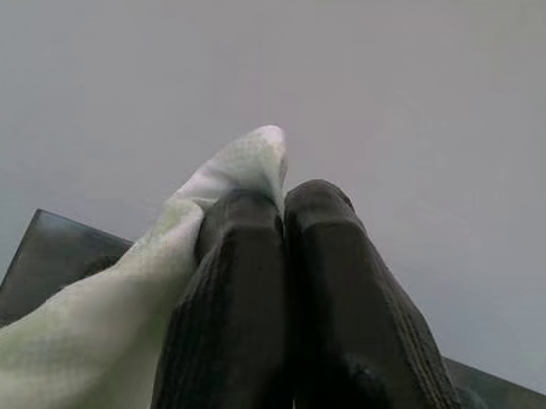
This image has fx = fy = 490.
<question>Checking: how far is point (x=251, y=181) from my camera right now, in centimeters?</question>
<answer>~9.1 cm.</answer>
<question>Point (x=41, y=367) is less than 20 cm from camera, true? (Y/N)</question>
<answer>Y.</answer>
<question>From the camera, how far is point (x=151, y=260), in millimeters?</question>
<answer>~81 mm.</answer>
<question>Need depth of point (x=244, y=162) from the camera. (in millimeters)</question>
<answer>~93 mm.</answer>
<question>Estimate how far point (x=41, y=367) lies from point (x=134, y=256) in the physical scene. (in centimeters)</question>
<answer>~2.1 cm.</answer>
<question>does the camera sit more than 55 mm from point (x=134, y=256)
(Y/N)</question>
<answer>Y.</answer>
